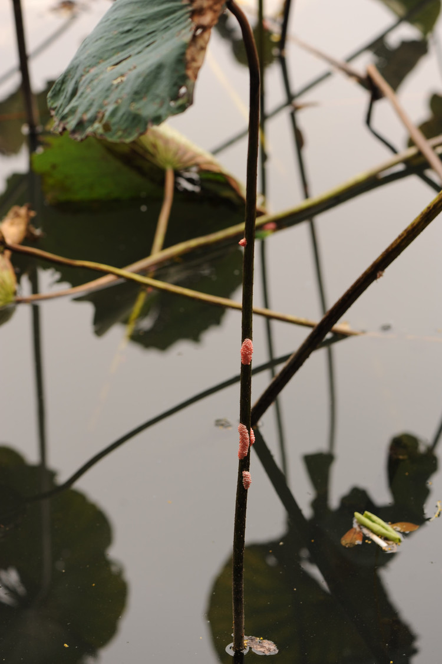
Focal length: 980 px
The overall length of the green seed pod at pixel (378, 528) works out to 0.06 m.
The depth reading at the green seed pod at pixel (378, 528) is 1.15 m.
